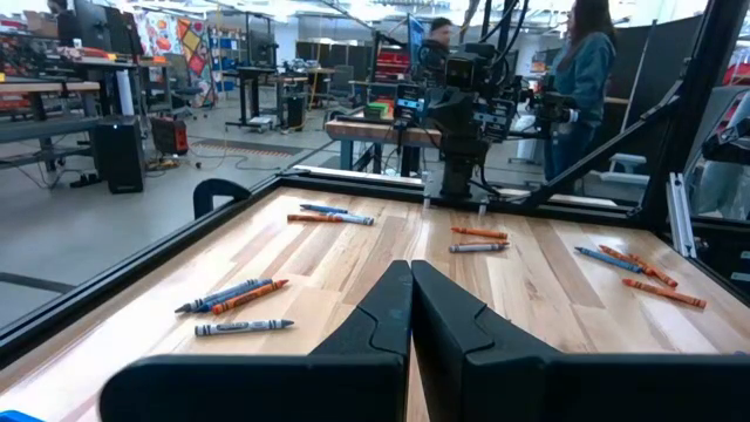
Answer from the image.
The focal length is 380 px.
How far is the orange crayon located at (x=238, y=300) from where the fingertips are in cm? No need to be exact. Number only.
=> 35
